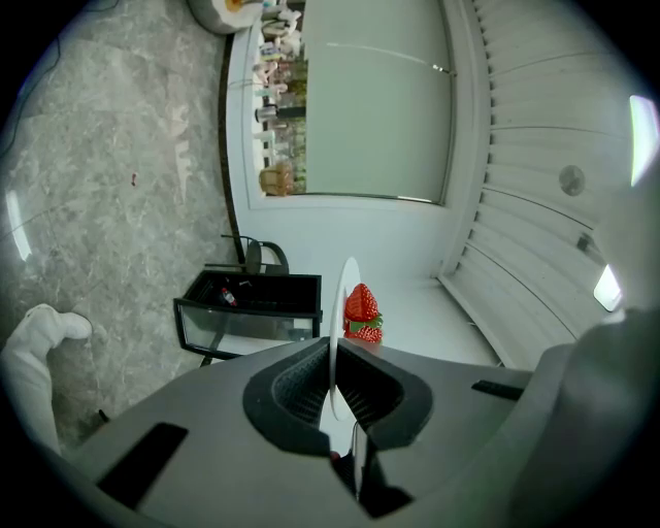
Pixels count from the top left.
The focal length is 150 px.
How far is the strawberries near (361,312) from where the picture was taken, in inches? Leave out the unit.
5.5
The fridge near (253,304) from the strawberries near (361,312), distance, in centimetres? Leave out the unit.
139.2
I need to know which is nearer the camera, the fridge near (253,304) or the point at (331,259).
fridge near (253,304)
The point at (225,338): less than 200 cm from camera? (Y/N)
Y
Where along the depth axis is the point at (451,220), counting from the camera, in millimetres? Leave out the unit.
1669
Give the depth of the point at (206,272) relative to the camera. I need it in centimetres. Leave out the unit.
112.8
